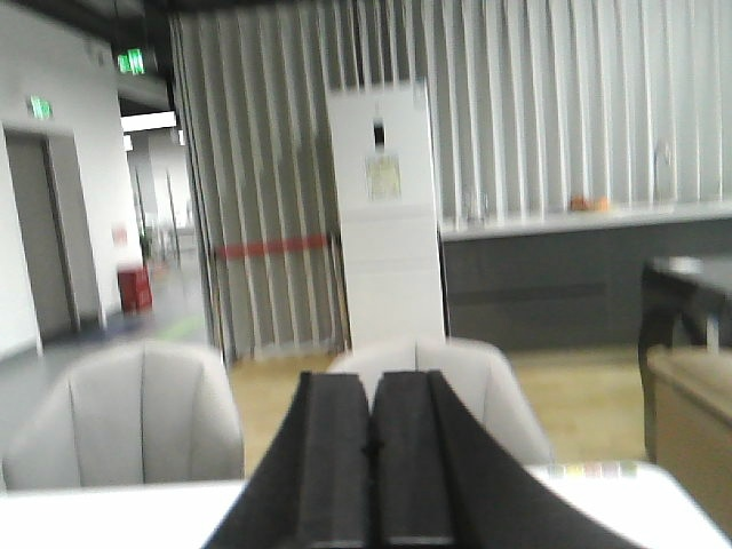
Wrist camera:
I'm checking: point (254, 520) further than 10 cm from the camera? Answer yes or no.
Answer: No
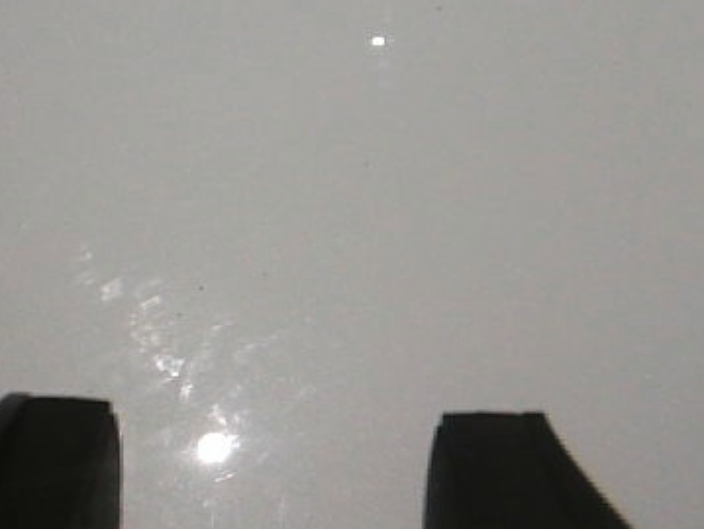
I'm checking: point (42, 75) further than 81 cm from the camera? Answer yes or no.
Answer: No
